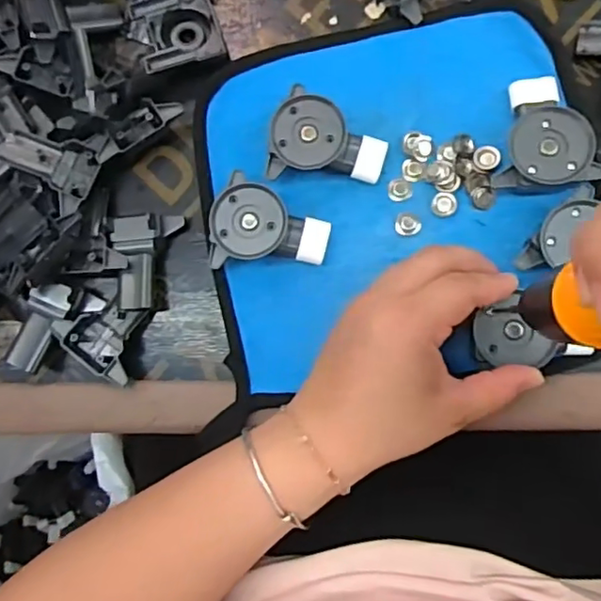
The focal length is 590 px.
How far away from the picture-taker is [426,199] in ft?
1.141

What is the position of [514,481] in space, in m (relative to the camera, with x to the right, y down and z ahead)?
(0.137, 0.115, 0.388)

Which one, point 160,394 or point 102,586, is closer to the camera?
point 102,586

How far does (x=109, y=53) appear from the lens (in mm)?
356

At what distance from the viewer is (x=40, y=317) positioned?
13.69 inches

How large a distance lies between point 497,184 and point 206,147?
0.565ft

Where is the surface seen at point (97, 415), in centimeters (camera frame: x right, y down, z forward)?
(-11.9, 6.7, 34.8)

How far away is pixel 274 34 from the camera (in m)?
0.364

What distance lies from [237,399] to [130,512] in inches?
3.17

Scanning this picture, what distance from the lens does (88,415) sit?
1.143 feet

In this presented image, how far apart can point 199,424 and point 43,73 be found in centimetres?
23.3

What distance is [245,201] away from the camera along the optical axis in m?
0.330

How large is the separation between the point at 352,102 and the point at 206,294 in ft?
0.471

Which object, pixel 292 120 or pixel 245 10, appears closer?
pixel 292 120

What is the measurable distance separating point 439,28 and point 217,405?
255mm

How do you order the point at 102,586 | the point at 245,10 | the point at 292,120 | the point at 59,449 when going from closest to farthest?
the point at 102,586
the point at 292,120
the point at 245,10
the point at 59,449

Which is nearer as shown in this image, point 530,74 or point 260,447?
point 260,447

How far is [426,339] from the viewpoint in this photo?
27.3 cm

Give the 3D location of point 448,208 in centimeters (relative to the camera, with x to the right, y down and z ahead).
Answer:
(8.6, -5.4, 34.5)

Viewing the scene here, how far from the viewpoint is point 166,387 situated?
34.3cm

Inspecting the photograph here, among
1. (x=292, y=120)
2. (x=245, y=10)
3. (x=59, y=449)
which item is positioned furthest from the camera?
(x=59, y=449)

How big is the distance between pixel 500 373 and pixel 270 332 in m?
0.126

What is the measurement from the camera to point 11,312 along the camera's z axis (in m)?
0.373
